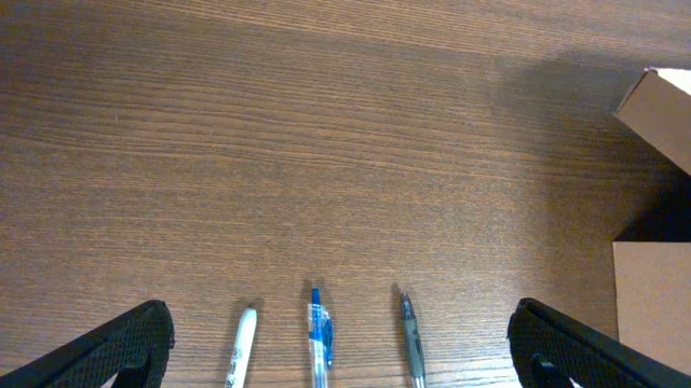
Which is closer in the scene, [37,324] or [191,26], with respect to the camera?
[37,324]

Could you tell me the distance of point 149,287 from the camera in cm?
23.1

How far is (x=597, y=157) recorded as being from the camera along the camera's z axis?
292mm

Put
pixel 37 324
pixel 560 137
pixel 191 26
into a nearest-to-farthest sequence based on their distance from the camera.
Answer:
1. pixel 37 324
2. pixel 191 26
3. pixel 560 137

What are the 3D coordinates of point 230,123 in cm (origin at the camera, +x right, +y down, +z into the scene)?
(-8.4, -5.2, 25.3)

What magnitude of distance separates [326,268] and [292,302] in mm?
33

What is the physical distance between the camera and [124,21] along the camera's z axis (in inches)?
9.91

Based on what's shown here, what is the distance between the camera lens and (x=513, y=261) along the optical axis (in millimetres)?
270

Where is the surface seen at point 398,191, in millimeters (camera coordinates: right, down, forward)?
(39, -3, 264)

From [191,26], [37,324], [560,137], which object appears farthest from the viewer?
[560,137]

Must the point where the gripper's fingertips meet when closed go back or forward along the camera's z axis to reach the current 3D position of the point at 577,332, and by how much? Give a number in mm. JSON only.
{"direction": "back", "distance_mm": 24}

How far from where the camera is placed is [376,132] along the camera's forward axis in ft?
0.878

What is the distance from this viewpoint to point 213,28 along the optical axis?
0.260 m

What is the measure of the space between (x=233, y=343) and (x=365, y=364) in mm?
92

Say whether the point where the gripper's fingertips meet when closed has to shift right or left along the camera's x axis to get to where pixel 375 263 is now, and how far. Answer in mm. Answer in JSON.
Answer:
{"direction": "right", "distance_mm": 22}

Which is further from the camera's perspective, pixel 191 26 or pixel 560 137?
pixel 560 137

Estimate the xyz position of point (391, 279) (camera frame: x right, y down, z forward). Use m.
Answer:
(0.033, 0.061, 0.255)

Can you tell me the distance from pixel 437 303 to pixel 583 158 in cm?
17.4

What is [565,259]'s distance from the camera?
10.87 inches

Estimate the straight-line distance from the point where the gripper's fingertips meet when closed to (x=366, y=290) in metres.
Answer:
0.161

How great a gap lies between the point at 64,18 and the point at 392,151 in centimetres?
25.3

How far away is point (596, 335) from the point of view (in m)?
0.070

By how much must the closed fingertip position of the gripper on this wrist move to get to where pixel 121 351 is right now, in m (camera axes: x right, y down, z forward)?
(-0.047, 0.000, -0.021)

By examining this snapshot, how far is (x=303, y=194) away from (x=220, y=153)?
66mm

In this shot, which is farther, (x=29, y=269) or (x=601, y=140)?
(x=601, y=140)

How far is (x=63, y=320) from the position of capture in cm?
22.2

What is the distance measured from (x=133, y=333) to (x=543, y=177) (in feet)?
0.968
